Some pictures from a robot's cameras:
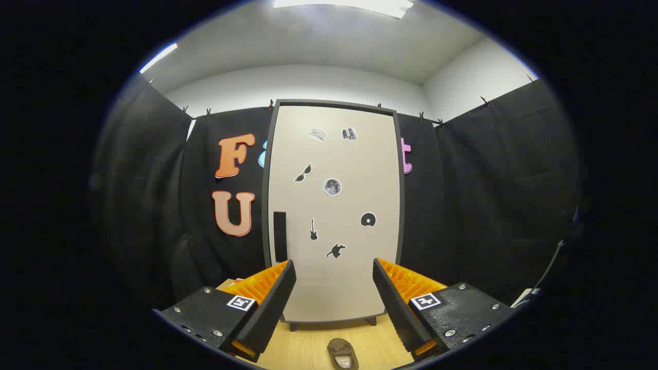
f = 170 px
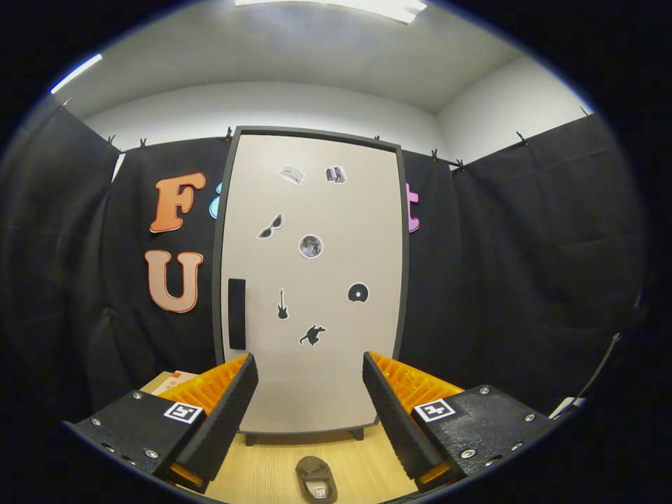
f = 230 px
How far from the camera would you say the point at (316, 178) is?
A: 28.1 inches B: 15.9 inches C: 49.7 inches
B
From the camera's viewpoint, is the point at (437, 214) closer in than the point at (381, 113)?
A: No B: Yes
B
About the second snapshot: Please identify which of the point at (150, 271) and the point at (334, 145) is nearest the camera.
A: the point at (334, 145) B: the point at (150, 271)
A
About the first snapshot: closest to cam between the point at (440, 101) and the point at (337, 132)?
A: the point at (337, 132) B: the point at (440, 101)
A
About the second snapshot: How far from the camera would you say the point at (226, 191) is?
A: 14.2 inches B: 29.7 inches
A
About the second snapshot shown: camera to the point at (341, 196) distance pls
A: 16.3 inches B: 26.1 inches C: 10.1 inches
A
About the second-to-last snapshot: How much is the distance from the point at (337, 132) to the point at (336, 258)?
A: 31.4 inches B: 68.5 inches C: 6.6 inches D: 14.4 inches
D
